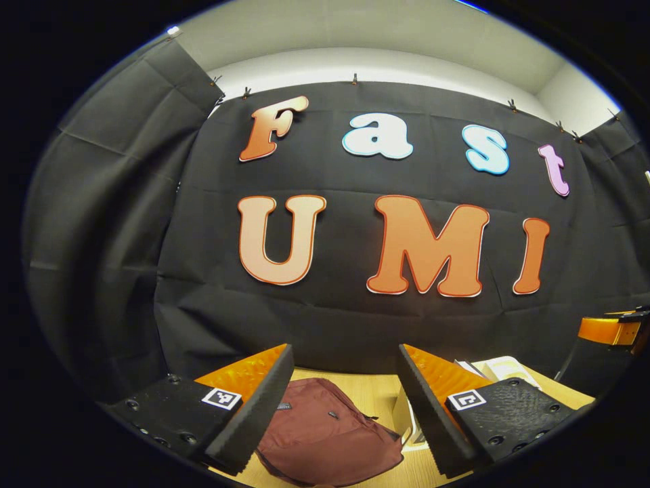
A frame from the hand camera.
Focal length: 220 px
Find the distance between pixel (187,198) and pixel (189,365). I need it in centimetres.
69.3 cm
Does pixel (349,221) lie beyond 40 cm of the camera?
Yes
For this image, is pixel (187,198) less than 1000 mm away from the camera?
Yes
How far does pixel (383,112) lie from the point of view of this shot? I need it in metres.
0.507 m
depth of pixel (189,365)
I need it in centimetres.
57.9 cm
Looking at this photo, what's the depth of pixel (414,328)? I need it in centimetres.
47.4 cm
